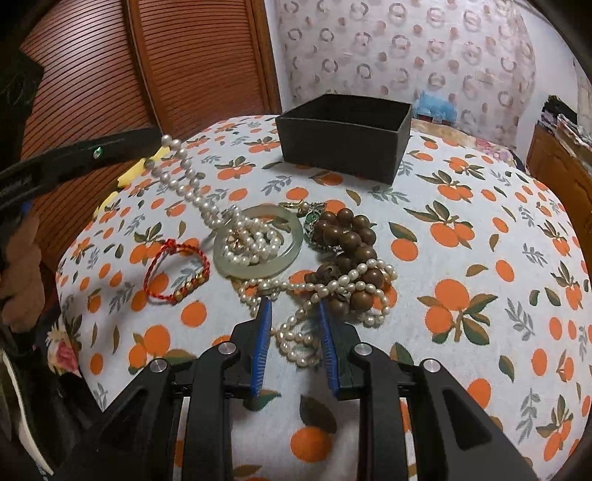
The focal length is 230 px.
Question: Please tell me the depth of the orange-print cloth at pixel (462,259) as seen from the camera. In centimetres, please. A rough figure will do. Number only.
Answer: 14

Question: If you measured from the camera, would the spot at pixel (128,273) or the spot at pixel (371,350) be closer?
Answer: spot at pixel (371,350)

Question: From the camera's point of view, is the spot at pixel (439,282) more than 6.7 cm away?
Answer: Yep

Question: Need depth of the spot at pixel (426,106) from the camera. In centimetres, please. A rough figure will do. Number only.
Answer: 138

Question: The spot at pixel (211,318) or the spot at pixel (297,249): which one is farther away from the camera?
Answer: spot at pixel (297,249)

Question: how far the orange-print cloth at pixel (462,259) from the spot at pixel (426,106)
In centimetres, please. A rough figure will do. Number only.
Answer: 198

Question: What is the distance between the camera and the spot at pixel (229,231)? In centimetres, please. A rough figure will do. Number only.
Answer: 19

